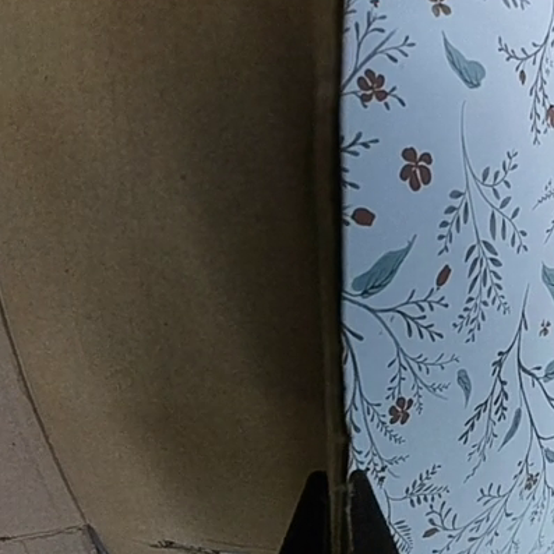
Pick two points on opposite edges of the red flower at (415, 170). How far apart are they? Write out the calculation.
True size ≈ 1.5 cm
Endpoints: (414, 190), (417, 151)
Apparent size = √((417 - 414)² + (190 - 151)²) = 39 px
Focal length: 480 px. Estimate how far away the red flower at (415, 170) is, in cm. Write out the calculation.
Depth = focal length × true size / apparent size = 480 × 1.5 / 39 = 18.5 cm
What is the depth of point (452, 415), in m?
0.220
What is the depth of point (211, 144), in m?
0.125
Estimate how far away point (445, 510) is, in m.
0.237
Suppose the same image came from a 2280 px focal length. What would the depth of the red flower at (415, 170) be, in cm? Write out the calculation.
Depth = focal length × true size / apparent size = 2280 × 1.5 / 39 = 87.7 cm
